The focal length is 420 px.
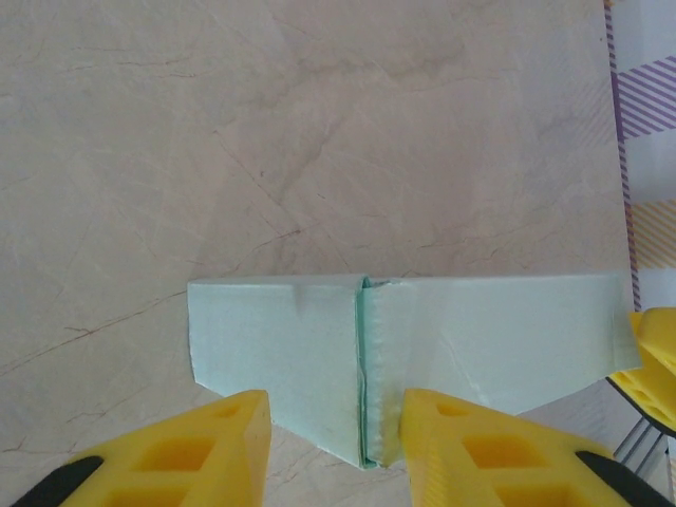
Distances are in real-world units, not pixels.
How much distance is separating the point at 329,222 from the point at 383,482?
0.15m

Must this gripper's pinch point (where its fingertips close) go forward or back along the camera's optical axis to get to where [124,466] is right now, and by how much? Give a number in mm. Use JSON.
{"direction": "back", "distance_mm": 32}

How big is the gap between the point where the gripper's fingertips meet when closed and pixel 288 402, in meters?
0.03

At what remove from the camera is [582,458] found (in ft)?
0.20

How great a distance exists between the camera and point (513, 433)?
0.07 m

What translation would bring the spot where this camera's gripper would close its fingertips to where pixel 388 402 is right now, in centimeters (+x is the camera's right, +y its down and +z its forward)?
(1.2, -0.1, 0.3)

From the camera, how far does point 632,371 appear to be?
0.604 feet

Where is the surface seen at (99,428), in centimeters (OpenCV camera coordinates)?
(-8.1, 6.1, 14.4)

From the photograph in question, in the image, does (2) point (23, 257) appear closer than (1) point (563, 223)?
Yes

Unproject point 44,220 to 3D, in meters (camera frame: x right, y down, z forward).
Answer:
(-0.096, -0.012, 0.137)

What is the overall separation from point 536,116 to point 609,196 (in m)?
0.18

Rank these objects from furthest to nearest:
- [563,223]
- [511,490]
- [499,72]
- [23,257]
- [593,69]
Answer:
[593,69] → [563,223] → [499,72] → [23,257] → [511,490]

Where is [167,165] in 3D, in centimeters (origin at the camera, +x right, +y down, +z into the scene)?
(-6.5, -3.5, 16.2)

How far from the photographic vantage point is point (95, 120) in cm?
14.7

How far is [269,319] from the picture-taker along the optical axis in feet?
0.40

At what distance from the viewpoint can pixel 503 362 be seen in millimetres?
129

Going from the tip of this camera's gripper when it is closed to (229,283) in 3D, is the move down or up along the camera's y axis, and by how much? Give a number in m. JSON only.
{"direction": "up", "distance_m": 0.025}

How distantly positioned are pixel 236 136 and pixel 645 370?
0.686 feet

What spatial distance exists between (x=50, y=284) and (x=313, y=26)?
169 mm

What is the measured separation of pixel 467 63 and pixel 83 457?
1.049 ft

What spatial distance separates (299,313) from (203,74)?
119 millimetres

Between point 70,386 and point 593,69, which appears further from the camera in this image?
point 593,69

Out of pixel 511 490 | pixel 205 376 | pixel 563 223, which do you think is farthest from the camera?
pixel 563 223

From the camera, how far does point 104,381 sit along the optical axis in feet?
0.48

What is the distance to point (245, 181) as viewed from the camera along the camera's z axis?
0.18 m

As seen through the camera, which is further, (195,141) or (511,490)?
(195,141)

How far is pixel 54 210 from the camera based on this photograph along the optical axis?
5.45 inches
